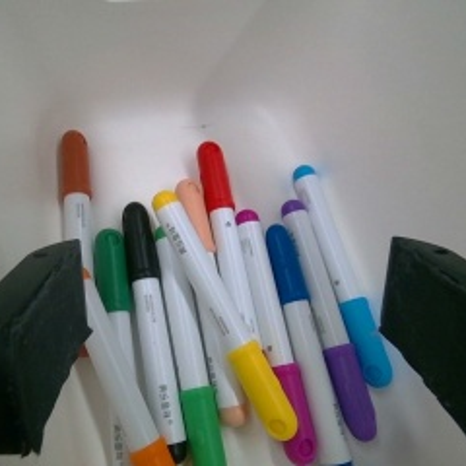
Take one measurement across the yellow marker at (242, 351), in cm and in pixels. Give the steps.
Actual size: about 13.5 cm
Edge pixels: (159, 193), (288, 437)
Apparent size = sqrt((288 - 159)^2 + (437 - 193)^2) = 276 px
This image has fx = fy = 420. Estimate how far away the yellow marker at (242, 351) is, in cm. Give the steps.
Depth = focal length * actual size / apparent size = 420 * 13.5 / 276 = 20.5 cm
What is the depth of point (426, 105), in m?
0.184
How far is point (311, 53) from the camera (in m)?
0.238
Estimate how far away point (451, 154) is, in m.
0.176
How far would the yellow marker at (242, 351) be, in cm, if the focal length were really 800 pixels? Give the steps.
Depth = focal length * actual size / apparent size = 800 * 13.5 / 276 = 39.1 cm
